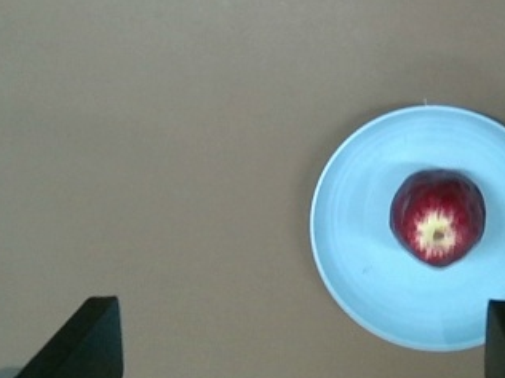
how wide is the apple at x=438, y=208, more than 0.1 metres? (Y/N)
N

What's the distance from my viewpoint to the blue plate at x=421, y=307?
Estimated at 0.512 metres.

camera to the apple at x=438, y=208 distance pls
Looks like 0.432 metres.

